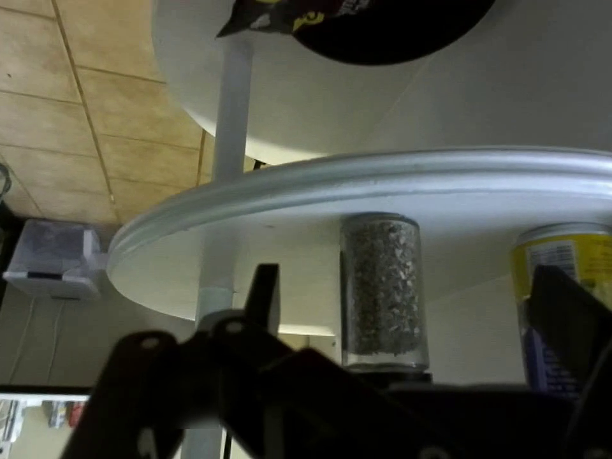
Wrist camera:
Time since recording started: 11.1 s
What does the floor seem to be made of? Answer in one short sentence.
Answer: The floor seems to be made of tan tiles.
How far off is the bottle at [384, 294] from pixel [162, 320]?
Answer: I get 2.385 m.
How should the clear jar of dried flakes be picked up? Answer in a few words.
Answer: Gently, by its sides, kept upright
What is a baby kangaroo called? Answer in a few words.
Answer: A joey
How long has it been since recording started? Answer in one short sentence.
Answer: It has been 11.1 s since recording started.
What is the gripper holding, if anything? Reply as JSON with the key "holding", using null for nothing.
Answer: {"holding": null}
